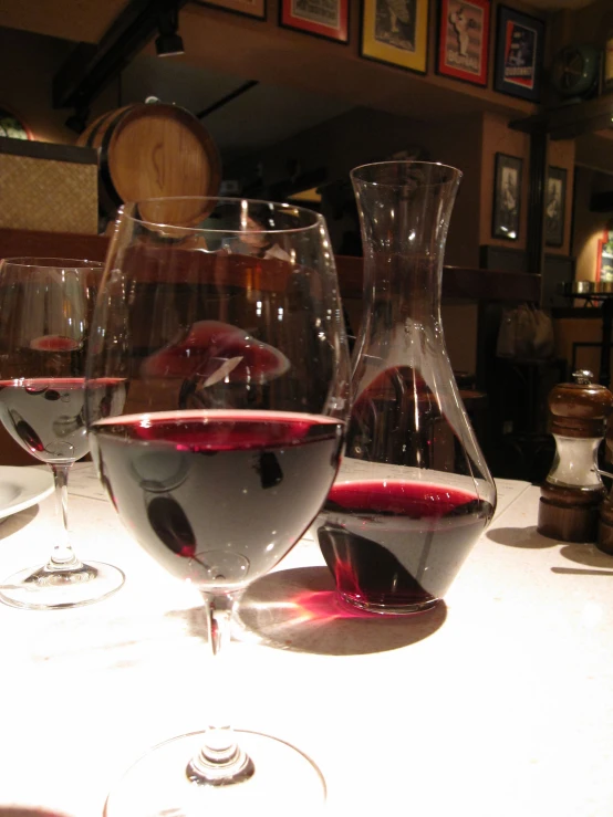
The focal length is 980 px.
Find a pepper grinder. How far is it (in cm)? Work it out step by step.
Location: (574, 461)
Endpoints: (568, 541), (583, 370)
Apparent span = √((583 - 568)² + (541 - 370)²) = 172 px
True span ≈ 12.6 cm
Depth = focal length × true span / apparent span = 980 × 12.6 / 172 = 71.8 cm
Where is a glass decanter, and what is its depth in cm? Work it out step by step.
Location: (405, 410)
Endpoints: (402, 613), (408, 161)
Apparent span = √((408 - 402)² + (613 - 161)²) = 452 px
True span ≈ 27.0 cm
Depth = focal length × true span / apparent span = 980 × 27.0 / 452 = 58.5 cm
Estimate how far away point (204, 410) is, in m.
0.452
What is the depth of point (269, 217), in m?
0.447
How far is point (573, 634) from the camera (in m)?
0.561
